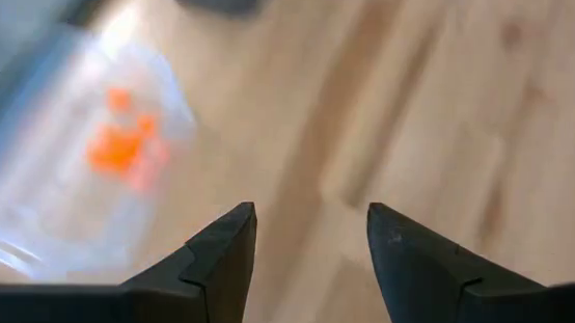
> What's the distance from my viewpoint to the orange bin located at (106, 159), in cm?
approx. 35.6 cm
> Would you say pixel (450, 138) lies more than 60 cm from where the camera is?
no
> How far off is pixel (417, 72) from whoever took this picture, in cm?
approx. 33.9 cm
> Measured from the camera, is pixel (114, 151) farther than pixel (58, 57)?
no
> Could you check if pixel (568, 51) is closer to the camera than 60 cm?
yes
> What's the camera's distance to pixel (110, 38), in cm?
approx. 41.2 cm
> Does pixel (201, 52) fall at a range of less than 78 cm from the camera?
yes
